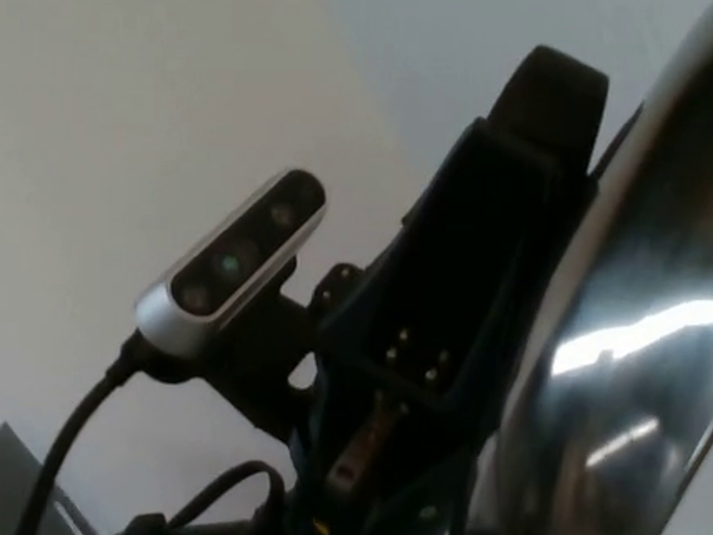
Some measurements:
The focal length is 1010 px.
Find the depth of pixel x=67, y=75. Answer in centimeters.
approximately 90.9 centimeters
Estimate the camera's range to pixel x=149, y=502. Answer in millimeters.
approximately 1024 millimeters
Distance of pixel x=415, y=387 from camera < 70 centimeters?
yes
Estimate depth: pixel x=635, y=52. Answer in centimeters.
approximately 77.8 centimeters
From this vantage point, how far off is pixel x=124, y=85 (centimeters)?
approximately 91.6 centimeters
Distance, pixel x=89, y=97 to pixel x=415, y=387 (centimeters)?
approximately 69.5 centimeters
